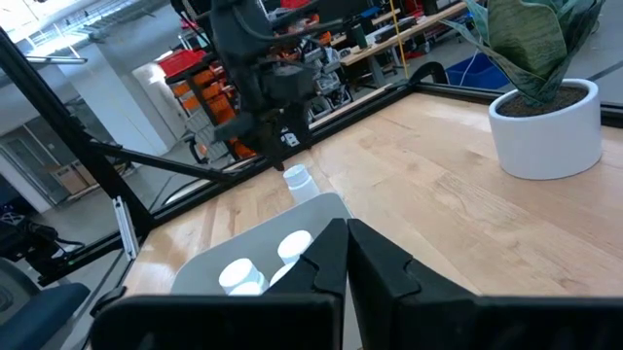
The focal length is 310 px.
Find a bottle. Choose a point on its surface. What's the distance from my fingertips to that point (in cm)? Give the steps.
Where the fingertips would meet: at (344, 229), depth ~ 10.9 cm
Bottle: at (299, 180), depth ~ 46.3 cm
Ahead = object depth - fingertip depth = 46.3 - 10.9 = 35.4 cm
Right of the fingertips ~ -3.1 cm
Down from the fingertips ~ -1.3 cm
Total distance = sqrt(ahead**2 + right**2 + down**2) = sqrt(35.4**2 + (-3.1)**2 + (-1.3)**2) = 35.6 cm
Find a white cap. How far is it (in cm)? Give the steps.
Pixel: (295, 243)
Edges: (282, 259), (306, 230)
Size in the image = sqrt((306 - 282)**2 + (259 - 230)**2) = 38 px
True size ~ 3.6 cm
Distance = focal length * true size / size in the image = 310 * 3.6 / 38 = 29.4 cm
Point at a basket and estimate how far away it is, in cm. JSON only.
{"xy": [185, 58], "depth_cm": 275.6}
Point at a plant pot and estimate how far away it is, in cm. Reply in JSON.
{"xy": [548, 144], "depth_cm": 30.8}
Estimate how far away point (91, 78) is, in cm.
480.8
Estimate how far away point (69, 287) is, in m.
1.641
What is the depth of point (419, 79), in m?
0.768
